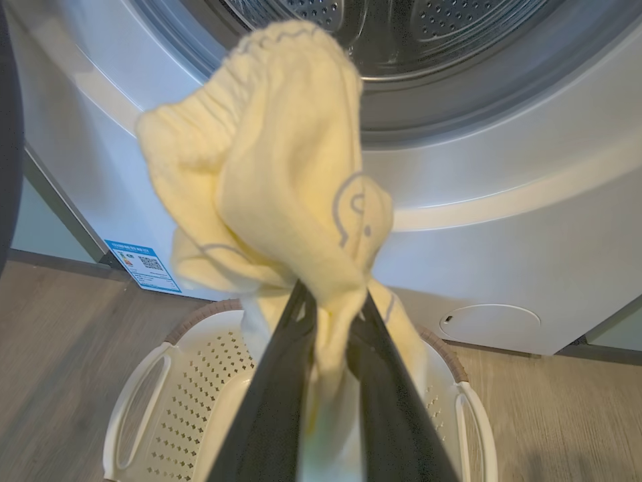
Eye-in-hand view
Operator: Looking at this photo, is point column 152, row 430 farther from the camera than point column 536, row 207?
Robot: Yep.
Operator: Checking: how far is point column 638, row 93 from my camera right now (cm)?
Robot: 18 cm.
Operator: What's the additional depth of point column 522, row 329 compared with point column 313, row 266 (cm)?
Robot: 30 cm.
Operator: How far into the scene is point column 74, row 197, counting from the camera (cm)?
Robot: 35 cm.
Operator: At what distance from the camera does point column 152, row 429 appear (cm)?
Robot: 30 cm.
Operator: What's the length of the vector from point column 313, row 266 to point column 152, row 429 (cm)?
Robot: 31 cm.
